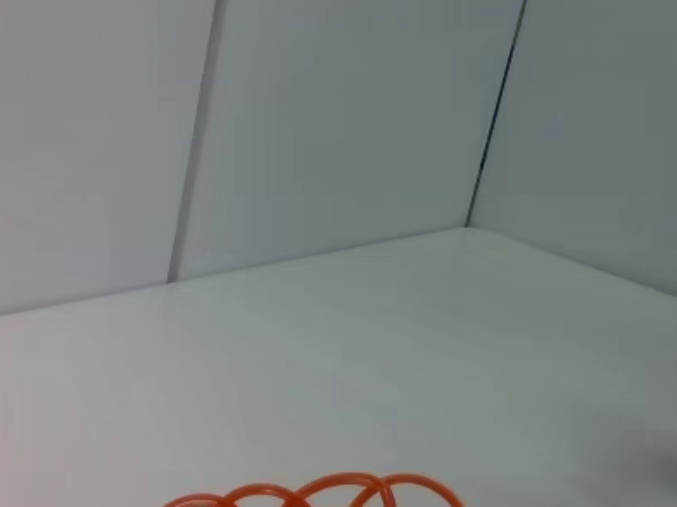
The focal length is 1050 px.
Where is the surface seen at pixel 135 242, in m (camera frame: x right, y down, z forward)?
(-0.120, -0.007, 0.629)

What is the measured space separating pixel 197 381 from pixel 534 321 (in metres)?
0.29

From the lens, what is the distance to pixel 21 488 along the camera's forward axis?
1.366 ft

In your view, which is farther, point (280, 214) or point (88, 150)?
point (280, 214)

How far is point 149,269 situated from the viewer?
25.50 inches

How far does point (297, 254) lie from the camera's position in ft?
2.52

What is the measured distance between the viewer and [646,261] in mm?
899

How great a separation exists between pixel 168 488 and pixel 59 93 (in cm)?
22.4

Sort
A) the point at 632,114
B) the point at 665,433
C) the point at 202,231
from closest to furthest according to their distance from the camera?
1. the point at 665,433
2. the point at 202,231
3. the point at 632,114

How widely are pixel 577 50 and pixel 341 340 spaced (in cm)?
41.2

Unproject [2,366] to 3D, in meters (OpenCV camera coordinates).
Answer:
(-0.159, 0.053, 0.511)

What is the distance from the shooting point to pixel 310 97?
71.5 centimetres

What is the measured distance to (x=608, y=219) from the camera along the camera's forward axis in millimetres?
910

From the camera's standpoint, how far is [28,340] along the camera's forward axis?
0.54 meters

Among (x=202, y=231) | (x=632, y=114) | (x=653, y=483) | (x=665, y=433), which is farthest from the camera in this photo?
(x=632, y=114)

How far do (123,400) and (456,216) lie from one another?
505 mm

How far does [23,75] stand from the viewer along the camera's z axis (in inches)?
20.75

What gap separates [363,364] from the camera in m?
0.60

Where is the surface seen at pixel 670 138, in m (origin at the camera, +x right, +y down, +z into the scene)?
(0.279, -0.097, 0.874)

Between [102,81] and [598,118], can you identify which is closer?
[102,81]

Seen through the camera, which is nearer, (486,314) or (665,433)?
(665,433)

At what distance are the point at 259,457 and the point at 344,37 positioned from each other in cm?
34.7

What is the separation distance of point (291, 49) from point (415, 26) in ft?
0.48
